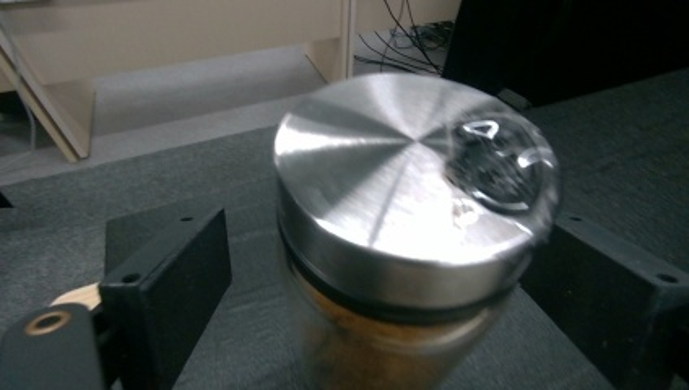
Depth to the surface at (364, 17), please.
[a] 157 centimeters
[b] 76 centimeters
a
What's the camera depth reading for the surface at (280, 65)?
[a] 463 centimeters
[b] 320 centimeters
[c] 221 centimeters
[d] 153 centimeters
c
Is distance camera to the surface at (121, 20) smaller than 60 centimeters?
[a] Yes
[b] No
b
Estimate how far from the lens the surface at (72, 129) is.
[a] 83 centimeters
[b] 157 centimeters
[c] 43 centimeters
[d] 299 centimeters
b
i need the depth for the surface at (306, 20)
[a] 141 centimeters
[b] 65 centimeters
a
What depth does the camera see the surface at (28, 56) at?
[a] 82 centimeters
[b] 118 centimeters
b
